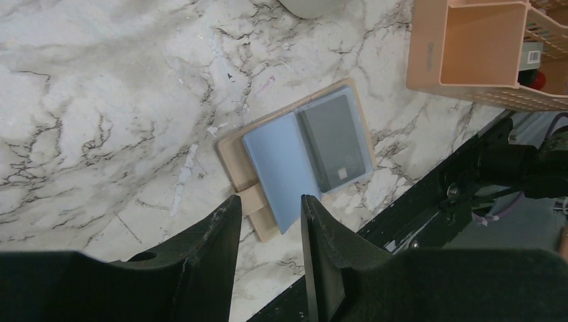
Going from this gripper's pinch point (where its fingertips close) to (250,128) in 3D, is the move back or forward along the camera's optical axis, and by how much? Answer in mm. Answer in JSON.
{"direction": "forward", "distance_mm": 99}

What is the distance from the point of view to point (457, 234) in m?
0.446

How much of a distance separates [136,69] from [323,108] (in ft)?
0.517

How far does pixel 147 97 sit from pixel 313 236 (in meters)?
0.172

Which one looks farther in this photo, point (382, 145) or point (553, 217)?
point (553, 217)

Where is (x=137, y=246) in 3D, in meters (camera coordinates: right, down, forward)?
(-0.113, 0.062, 0.218)

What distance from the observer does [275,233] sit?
275 millimetres

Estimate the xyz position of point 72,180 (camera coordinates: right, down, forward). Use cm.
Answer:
(-14.3, 1.0, 19.2)

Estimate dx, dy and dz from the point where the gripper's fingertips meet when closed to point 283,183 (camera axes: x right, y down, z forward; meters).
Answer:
(0.004, -0.002, 0.109)

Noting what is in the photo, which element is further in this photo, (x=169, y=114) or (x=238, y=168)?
(x=238, y=168)

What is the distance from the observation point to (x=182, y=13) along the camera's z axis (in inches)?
8.39

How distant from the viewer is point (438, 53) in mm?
310

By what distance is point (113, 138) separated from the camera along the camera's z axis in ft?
0.659

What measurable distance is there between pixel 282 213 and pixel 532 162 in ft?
1.129

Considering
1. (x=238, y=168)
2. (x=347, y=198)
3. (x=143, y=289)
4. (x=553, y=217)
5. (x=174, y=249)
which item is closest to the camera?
(x=143, y=289)

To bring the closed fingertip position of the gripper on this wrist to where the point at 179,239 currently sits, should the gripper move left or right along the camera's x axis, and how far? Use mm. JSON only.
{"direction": "left", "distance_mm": 26}

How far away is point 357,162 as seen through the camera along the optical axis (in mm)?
296

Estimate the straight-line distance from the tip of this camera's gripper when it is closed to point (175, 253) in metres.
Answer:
0.077

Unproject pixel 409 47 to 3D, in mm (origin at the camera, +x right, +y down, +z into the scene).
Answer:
(145, -138, 342)

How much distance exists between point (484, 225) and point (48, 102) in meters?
0.588

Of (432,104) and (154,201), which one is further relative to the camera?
(432,104)

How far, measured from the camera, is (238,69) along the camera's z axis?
9.44 inches

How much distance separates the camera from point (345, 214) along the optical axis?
12.73 inches

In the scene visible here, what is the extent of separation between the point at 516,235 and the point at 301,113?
21.79 inches

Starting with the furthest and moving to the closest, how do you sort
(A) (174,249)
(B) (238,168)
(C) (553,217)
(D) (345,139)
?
(C) (553,217)
(D) (345,139)
(B) (238,168)
(A) (174,249)

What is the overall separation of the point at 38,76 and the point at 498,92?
0.439 metres

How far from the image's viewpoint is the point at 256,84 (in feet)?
0.820
